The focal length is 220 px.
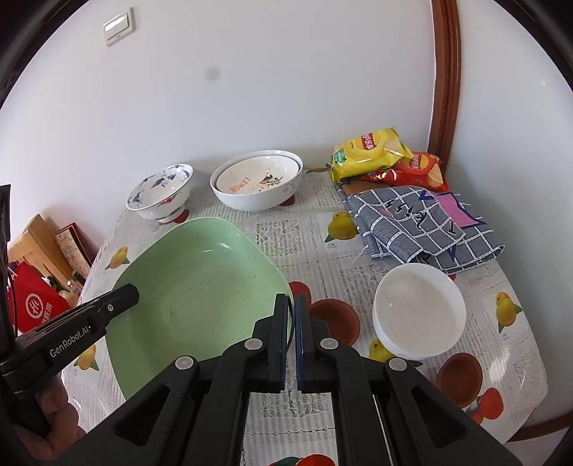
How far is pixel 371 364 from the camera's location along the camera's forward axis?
0.224 feet

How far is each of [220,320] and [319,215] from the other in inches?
11.82

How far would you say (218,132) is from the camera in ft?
1.546

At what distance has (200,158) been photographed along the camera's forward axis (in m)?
0.509

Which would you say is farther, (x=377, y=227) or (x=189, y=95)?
(x=189, y=95)

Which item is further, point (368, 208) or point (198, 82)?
point (198, 82)

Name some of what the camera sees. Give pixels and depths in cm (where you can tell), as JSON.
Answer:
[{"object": "worktop", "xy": [304, 229], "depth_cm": 38.9}, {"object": "green plate", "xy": [193, 283], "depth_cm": 16.4}, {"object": "checked cloth", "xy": [422, 222], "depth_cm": 33.8}, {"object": "small white bowl", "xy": [419, 310], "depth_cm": 24.9}, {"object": "crane-pattern bowl", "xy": [161, 195]}]

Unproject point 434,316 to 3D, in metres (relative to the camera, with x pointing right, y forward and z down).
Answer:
(0.188, 0.232, 0.094)

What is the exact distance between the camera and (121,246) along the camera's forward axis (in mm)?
417

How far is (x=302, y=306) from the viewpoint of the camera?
0.335 feet

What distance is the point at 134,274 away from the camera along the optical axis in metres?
0.154

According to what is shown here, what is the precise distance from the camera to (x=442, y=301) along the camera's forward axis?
0.749 feet

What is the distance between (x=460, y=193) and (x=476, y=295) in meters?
0.387

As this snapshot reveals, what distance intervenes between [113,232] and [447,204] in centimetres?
80.2

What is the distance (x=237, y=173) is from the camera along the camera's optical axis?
19.43 inches

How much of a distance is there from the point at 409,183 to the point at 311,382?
18.41 inches

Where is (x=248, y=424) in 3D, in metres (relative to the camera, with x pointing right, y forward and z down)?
(-0.049, 0.188, 0.207)

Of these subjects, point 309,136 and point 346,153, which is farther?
point 309,136
